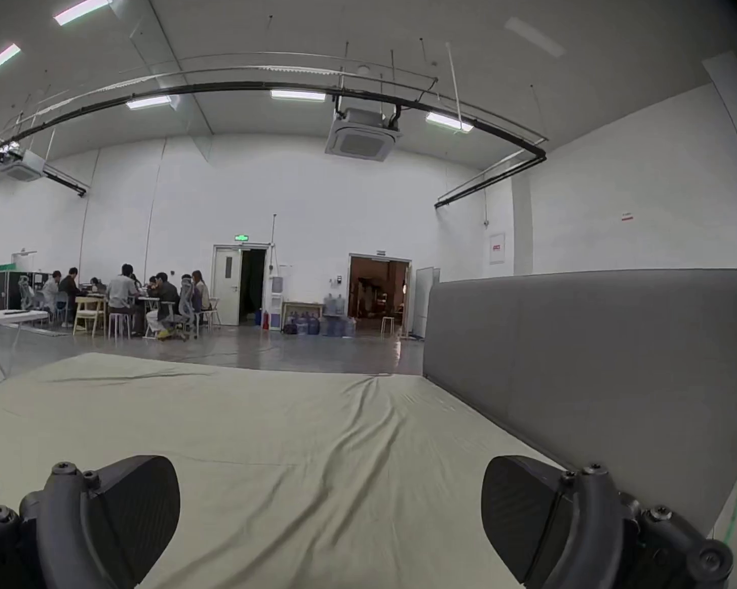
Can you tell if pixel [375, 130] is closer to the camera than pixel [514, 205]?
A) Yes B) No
A
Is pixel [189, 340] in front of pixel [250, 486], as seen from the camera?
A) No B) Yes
A
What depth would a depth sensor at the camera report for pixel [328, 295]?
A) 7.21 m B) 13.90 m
A
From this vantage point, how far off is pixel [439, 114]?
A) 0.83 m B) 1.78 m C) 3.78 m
C
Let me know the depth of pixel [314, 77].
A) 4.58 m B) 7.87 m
A
